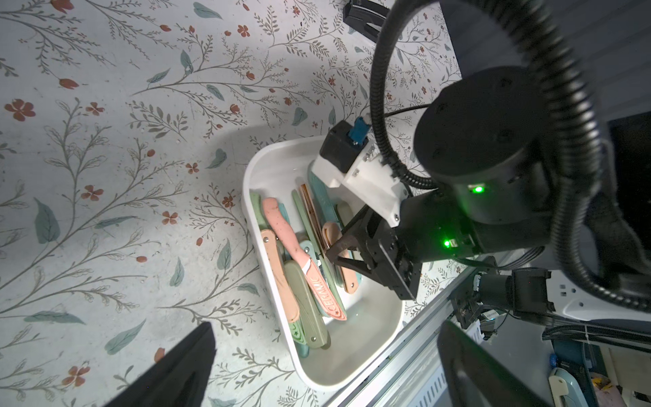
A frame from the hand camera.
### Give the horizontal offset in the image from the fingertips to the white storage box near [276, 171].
Left by 0.06 metres.

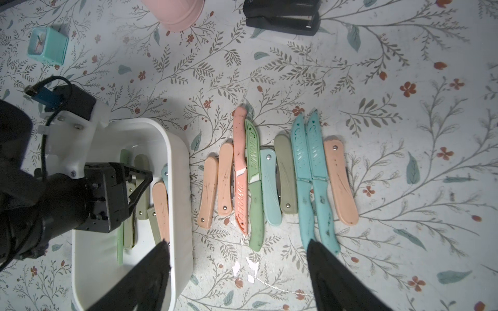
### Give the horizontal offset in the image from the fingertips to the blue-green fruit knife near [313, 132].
Right by 0.09 metres.

